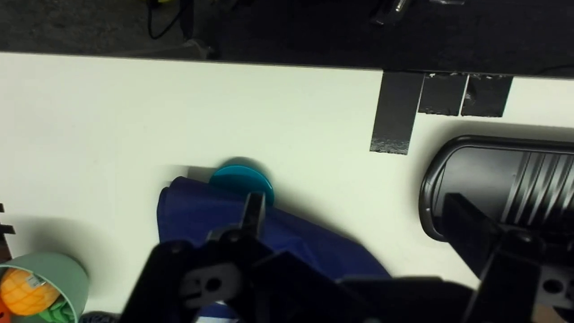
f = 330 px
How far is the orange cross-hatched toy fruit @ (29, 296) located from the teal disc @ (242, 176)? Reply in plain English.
In the real scene, the orange cross-hatched toy fruit @ (29, 296) and the teal disc @ (242, 176) are separated by 16.2 in, point to point.

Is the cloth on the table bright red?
No, the cloth on the table is dark blue.

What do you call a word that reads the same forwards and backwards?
A palindrome

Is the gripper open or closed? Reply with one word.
Open

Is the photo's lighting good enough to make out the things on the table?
Yes, the white table is brightly lit and the things on it can be made out, though the gripper and the area beyond the table are dark.

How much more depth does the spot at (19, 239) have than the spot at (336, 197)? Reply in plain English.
From the viewpoint, the spot at (19, 239) is farther than the spot at (336, 197) by approximately 4.5 in.

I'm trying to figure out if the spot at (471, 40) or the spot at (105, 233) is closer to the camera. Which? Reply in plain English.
Of the two, the spot at (471, 40) and the spot at (105, 233), the one nearest the camera is the spot at (105, 233).

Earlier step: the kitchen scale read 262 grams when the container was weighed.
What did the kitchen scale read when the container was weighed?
It read 262 grams.

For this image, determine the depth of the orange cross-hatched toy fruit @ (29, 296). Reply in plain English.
Along the camera's viewing axis, the orange cross-hatched toy fruit @ (29, 296) is 21.2 in out.

